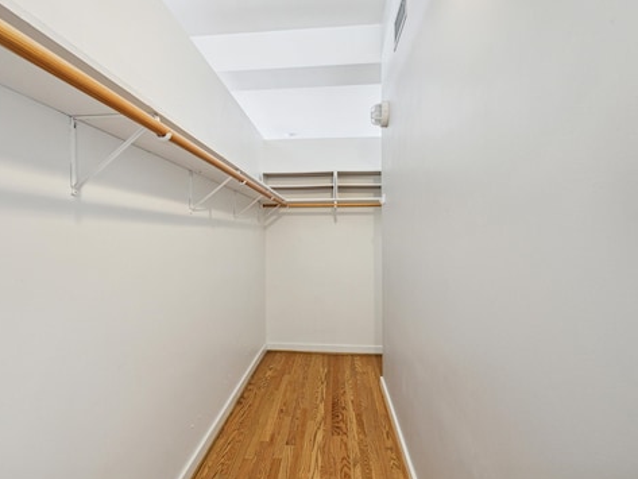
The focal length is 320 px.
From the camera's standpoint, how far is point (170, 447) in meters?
1.35

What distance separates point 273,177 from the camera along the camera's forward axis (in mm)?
3308

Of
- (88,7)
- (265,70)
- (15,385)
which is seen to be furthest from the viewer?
(265,70)

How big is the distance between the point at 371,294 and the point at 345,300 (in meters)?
0.26

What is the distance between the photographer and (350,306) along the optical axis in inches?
131

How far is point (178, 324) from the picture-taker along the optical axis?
1.43 metres

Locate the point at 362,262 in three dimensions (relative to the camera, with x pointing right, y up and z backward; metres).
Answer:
(0.41, -0.23, -3.30)

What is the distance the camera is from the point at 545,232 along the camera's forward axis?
1.98 feet

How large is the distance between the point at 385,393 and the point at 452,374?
1596mm

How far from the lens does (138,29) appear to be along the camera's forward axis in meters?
1.05

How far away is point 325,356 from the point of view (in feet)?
10.7

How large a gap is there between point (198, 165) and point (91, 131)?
544mm

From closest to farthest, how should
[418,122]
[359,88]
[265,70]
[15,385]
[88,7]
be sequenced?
[15,385]
[88,7]
[418,122]
[265,70]
[359,88]

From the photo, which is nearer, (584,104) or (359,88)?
(584,104)

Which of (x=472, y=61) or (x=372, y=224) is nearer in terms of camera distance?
(x=472, y=61)

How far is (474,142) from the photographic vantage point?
896mm

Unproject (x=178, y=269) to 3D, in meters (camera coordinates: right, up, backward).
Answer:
(-0.66, -0.14, -1.44)

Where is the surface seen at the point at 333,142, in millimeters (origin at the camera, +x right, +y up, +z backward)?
(126, 960, -3234)

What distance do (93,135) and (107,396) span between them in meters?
0.81

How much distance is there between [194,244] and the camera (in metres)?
1.62

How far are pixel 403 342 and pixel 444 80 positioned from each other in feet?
4.15

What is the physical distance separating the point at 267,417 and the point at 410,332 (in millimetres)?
1188

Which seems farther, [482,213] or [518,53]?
[482,213]
